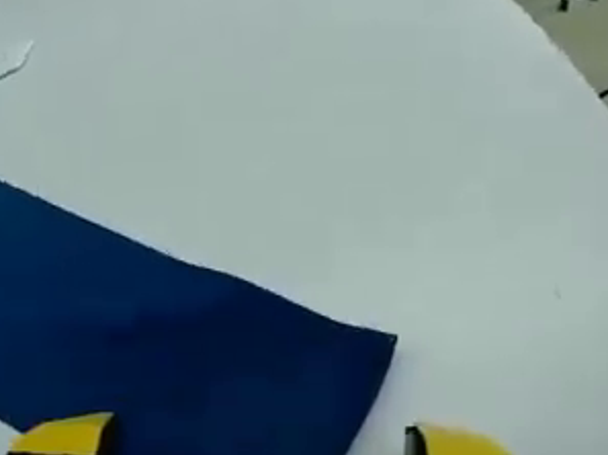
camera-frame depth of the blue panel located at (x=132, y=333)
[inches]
6.7 inches
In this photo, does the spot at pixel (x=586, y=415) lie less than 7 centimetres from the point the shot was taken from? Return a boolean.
false
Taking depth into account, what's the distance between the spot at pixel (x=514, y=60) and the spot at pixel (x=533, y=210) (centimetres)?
12.2 centimetres
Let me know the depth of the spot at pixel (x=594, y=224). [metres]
0.171 metres
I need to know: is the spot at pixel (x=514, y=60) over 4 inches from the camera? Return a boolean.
true
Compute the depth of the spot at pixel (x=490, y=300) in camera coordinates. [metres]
0.161 metres
